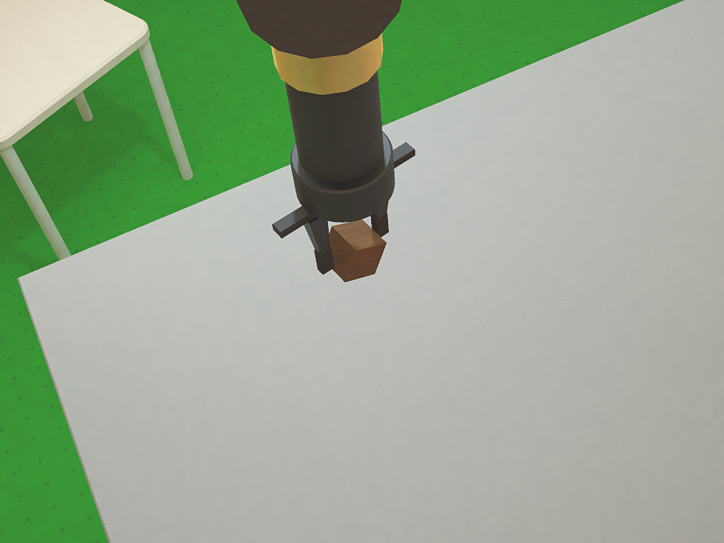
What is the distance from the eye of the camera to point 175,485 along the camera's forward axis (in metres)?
0.787

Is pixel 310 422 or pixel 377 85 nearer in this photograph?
pixel 377 85

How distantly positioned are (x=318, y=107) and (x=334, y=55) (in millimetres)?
51

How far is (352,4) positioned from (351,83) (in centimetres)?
5.9

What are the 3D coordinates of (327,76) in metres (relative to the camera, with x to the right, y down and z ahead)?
(-0.017, -0.097, 0.448)

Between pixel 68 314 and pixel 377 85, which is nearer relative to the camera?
pixel 377 85

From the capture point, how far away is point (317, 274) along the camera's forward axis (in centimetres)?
91.3

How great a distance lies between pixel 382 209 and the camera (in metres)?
0.590

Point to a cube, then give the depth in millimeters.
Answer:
(355, 249), 583 millimeters

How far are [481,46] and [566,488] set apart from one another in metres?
1.926

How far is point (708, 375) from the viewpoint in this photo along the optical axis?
0.814m

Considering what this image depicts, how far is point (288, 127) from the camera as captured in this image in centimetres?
236.5

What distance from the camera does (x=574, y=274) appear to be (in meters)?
0.891

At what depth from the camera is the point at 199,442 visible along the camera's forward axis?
2.659ft

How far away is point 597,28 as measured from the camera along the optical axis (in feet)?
8.241

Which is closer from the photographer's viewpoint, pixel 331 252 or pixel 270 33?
pixel 270 33

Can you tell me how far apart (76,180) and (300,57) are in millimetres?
1995

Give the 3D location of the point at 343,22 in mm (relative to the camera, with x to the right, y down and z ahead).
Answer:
(-8, -113, 409)
